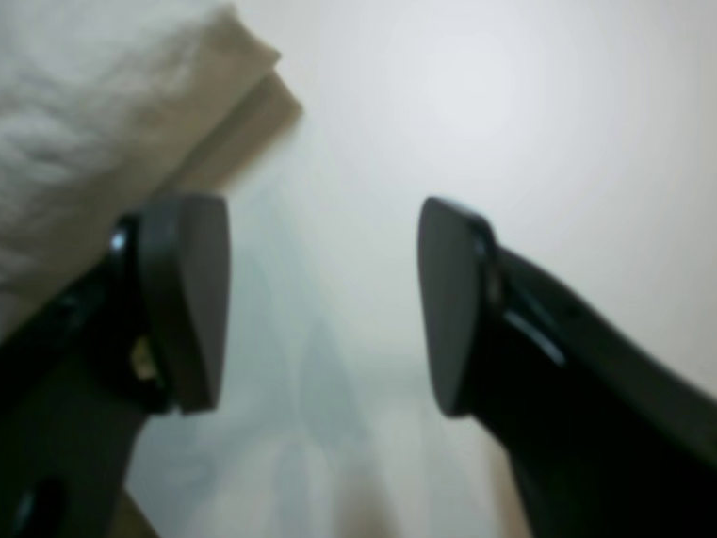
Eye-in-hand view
For this image, determine the depth of the t-shirt @ [40, 73]. In cm, please. A rough figure will do. Format: JSON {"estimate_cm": 23}
Order the spot at pixel [430, 399] and the spot at pixel [404, 122] by distance to the camera: which is closest? Format: JSON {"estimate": "spot at pixel [430, 399]"}
Tell me the distance from the camera to the spot at pixel [578, 69]. In cm, please. A rough figure will do. Format: JSON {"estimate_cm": 19}
Find the depth of the spot at pixel [282, 26]. In cm, please. A rough figure will do. Format: JSON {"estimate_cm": 24}
Give me the range from the camera to the spot at pixel [51, 166]. In cm, please. A rough figure will do. Format: JSON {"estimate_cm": 22}
